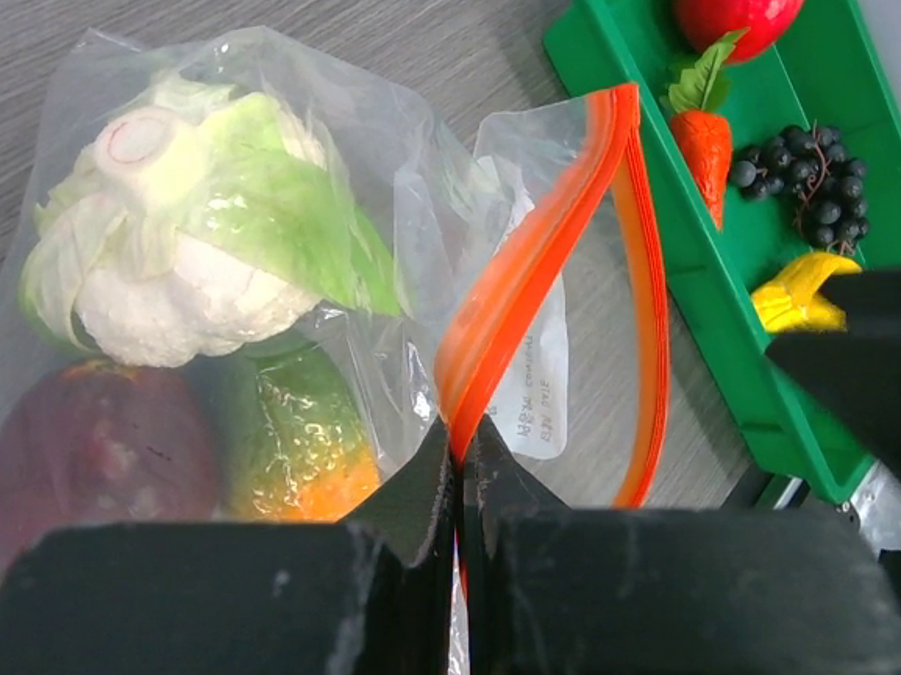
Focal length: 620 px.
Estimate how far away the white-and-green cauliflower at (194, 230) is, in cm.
21.3
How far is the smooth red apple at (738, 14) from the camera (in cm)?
38.6
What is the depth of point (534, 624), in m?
0.032
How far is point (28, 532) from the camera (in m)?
0.234
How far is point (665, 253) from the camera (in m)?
0.398
